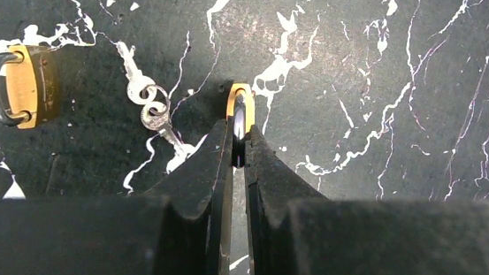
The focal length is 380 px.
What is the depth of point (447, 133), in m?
0.23
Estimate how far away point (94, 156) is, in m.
0.20
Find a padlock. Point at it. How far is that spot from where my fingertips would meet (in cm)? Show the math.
Where the fingertips would meet: at (238, 132), depth ≈ 14.9 cm
Padlock: at (28, 107), depth ≈ 16.6 cm
Forward = object depth - fingertip depth = 16.6 - 14.9 = 1.7 cm
Right of the fingertips ≈ -9.2 cm
Down from the fingertips ≈ -0.9 cm
Distance = √(forward² + right² + down²) = √(1.7² + (-9.2)² + (-0.9)²) = 9.4 cm
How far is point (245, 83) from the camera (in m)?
0.21
